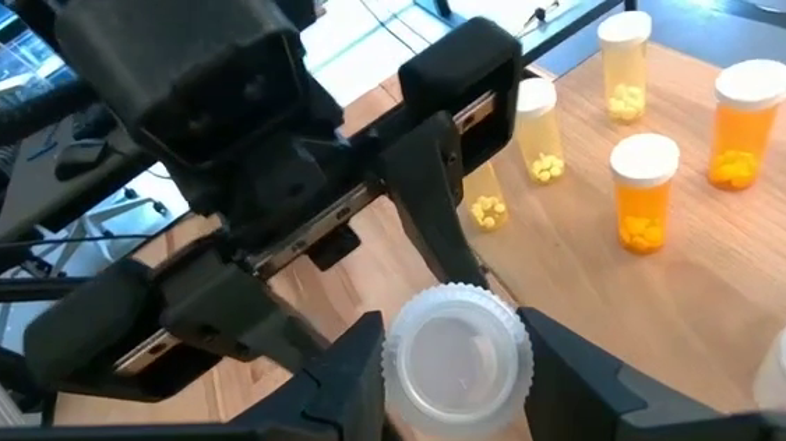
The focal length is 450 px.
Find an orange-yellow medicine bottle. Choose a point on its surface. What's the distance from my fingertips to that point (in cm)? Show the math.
Where the fingertips would meet: pixel (453, 328), depth ≈ 10.9 cm
Orange-yellow medicine bottle: pixel (753, 85), depth ≈ 19.4 cm
Forward = object depth - fingertip depth = 19.4 - 10.9 = 8.5 cm
Right of the fingertips ≈ 13.8 cm
Down from the fingertips ≈ -9.1 cm
Straight-line distance = sqrt(forward^2 + right^2 + down^2) = sqrt(8.5^2 + 13.8^2 + (-9.1)^2) = 18.6 cm
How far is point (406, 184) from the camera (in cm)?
15.8
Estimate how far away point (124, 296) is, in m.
0.14
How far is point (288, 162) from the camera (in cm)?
14.8
